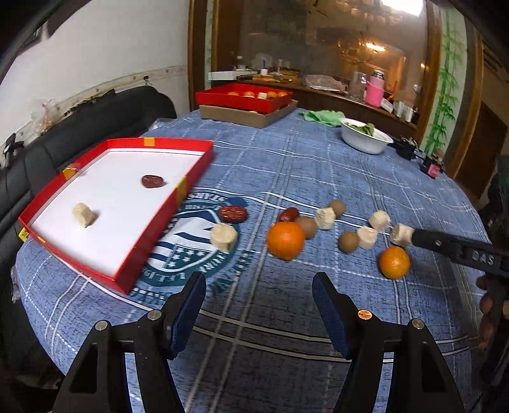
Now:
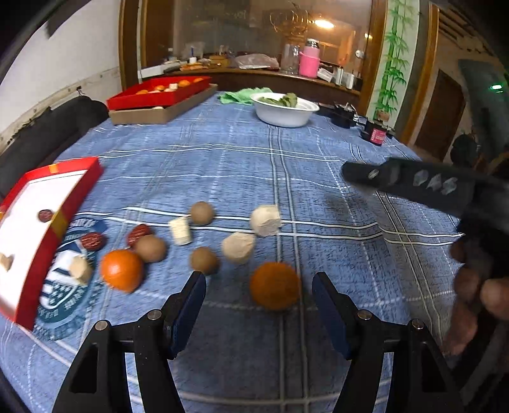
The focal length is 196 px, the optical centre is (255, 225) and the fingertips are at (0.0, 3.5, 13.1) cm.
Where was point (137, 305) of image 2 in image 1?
[295, 271]
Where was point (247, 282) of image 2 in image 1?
[375, 261]
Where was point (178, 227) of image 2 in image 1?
[328, 215]
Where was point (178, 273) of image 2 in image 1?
[326, 249]
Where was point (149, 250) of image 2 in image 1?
[309, 228]
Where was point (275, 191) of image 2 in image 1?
[375, 203]
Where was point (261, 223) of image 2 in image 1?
[380, 223]
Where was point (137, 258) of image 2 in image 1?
[303, 231]
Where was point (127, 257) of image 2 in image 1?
[300, 228]
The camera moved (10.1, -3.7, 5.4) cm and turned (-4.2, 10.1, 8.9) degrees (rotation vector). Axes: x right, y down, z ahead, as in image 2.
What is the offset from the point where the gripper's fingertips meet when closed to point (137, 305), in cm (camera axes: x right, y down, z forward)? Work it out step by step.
In image 1: (295, 271)
Lens distortion: too large to triangulate
Depth by eye: about 12.2 cm
Right of the camera: about -9.1 cm
Down from the camera: about 6.1 cm
From the fingertips = (right, down, depth) - fingertips = (-9.1, 6.1, 12.2) - (0.0, 3.5, 13.1) = (-9.1, 2.6, -0.9) cm
Between the fingers? no
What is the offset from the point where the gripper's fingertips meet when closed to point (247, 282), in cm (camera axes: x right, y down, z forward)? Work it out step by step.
In image 1: (375, 261)
Lens distortion: too large to triangulate
Depth by eye: about 14.6 cm
Right of the camera = (x - centre x) * depth / focal length = (247 - 255) * 14.6 / 196 = -0.6 cm
Down from the camera = (y - centre y) * depth / focal length = (282 - 225) * 14.6 / 196 = 4.2 cm
From the fingertips = (right, down, depth) - fingertips = (-0.6, 4.2, 14.6) - (0.0, 3.5, 13.1) = (-0.6, 0.7, 1.5) cm
Between the fingers? maybe
